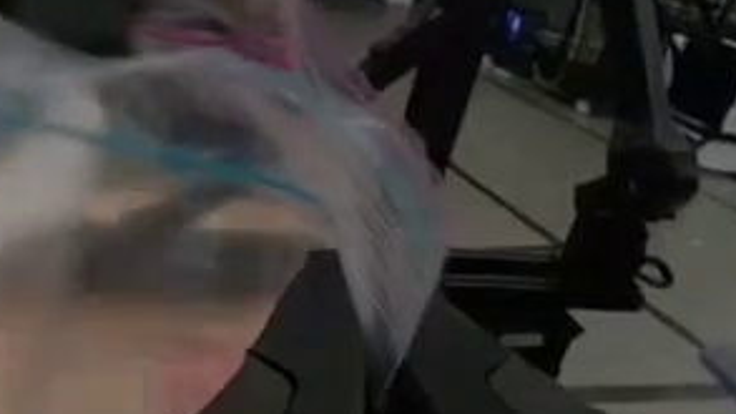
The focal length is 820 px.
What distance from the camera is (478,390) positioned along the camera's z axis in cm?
7.0

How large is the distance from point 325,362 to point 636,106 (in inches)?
28.08

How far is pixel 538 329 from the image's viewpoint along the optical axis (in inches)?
29.49

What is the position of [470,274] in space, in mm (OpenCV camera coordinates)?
(86, 57, 717)

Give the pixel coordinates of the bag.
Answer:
(365, 269)

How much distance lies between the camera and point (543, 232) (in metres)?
3.145

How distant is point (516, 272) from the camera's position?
0.750 metres

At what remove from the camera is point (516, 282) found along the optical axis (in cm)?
73.1

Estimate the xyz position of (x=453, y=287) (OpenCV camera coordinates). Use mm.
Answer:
(68, 65, 691)

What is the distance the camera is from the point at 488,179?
139.72 inches

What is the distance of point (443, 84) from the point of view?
618 millimetres

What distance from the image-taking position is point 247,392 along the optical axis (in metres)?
0.068

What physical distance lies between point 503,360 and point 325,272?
28 mm
